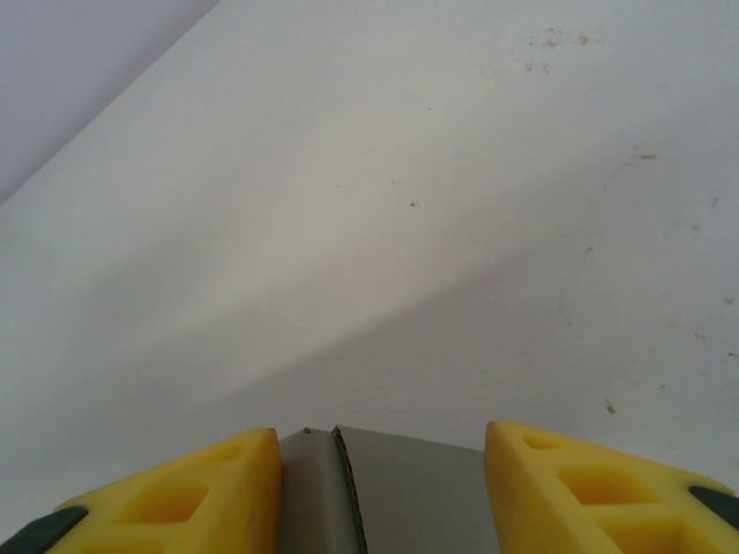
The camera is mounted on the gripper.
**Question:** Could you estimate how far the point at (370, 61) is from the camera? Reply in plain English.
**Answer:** The photo places the point at (370, 61) at a depth of 280 millimetres.

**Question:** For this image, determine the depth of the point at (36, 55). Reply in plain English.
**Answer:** The point at (36, 55) lies at roughly 433 millimetres from the camera.

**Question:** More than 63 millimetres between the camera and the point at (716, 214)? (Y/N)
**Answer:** Y

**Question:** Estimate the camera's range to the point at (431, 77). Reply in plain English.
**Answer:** The distance between the lens and the point at (431, 77) is 247 millimetres.

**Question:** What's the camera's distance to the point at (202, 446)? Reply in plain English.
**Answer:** The point at (202, 446) sits 258 millimetres from the camera.

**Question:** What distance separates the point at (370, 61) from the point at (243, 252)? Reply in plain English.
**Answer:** The distance separating the point at (370, 61) and the point at (243, 252) is roughly 145 millimetres.

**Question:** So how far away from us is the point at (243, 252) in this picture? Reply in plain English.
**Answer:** The point at (243, 252) is at a depth of 292 millimetres.

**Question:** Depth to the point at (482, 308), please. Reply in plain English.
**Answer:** From the lens, the point at (482, 308) is about 190 millimetres away.

